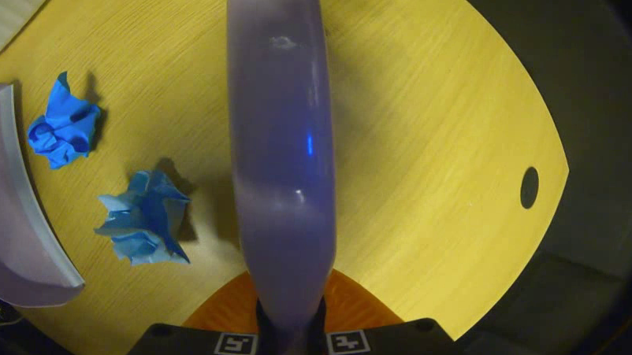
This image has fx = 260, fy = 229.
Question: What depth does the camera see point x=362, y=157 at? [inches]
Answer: 6.8 inches

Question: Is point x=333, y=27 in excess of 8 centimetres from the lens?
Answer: yes

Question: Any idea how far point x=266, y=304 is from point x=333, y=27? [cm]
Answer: 20.2 centimetres

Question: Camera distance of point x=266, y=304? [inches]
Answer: 3.8 inches

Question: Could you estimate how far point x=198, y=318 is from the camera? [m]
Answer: 0.079 metres

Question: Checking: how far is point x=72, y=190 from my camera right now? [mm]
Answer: 121 millimetres

